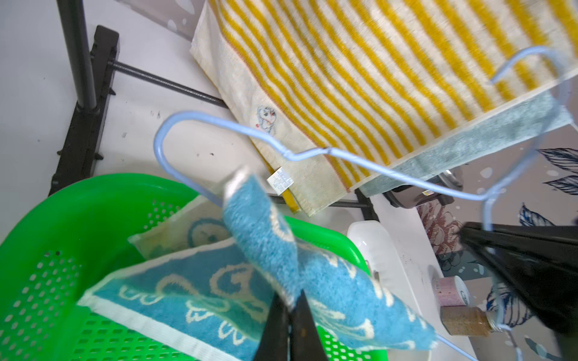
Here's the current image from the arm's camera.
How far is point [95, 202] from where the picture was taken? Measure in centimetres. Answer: Maybe 16.7cm.
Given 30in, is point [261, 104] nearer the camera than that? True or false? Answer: True.
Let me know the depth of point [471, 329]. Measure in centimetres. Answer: Estimated at 50.9cm.
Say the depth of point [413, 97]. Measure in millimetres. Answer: It's 227mm away.
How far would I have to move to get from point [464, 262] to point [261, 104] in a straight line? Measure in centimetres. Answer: About 82.4cm apart.
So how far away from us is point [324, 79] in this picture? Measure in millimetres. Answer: The depth is 248mm.
